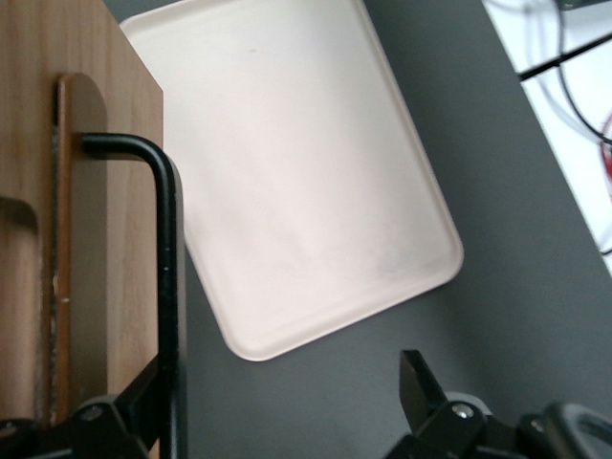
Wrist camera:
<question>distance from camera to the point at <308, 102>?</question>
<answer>Close to 0.411 m.</answer>
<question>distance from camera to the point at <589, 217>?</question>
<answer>Close to 0.438 m.</answer>
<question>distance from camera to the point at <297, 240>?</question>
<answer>Close to 0.402 m.</answer>
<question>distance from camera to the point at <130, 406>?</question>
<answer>Close to 0.105 m.</answer>
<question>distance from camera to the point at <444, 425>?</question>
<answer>Close to 0.089 m.</answer>
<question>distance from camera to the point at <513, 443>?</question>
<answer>Close to 0.090 m.</answer>
